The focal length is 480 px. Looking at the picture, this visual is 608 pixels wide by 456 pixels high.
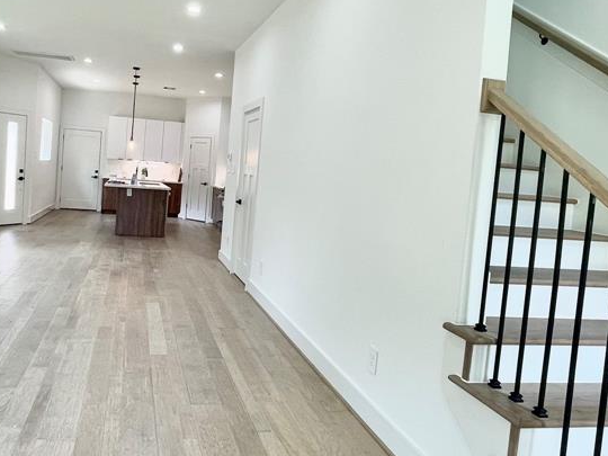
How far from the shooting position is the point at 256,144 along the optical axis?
4985mm

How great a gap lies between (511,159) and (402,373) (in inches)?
60.7

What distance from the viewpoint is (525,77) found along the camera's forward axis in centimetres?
306

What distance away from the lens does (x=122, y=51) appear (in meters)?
6.29

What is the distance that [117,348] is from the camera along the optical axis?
3106mm

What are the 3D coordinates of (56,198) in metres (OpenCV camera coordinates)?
(-5.63, -0.66, 9.99)

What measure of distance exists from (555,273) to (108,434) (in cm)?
191

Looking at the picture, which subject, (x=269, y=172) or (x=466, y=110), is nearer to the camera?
(x=466, y=110)

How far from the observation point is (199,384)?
9.20ft

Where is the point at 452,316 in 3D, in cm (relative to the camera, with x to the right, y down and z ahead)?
(55, 34, 207)

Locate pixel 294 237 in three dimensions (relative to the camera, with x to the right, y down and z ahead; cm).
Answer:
(-11, 5, 377)

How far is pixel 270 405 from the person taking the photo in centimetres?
271

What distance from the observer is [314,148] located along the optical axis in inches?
135

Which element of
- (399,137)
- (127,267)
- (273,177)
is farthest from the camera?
(127,267)

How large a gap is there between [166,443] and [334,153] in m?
1.90

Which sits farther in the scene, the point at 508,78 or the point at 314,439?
the point at 508,78

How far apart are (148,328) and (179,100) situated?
860cm

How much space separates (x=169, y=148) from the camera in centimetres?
1070

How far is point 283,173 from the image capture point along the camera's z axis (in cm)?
408

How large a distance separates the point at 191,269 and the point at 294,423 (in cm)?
349

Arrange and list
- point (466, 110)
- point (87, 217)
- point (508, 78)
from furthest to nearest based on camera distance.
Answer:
point (87, 217), point (508, 78), point (466, 110)

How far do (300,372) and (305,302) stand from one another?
0.49m
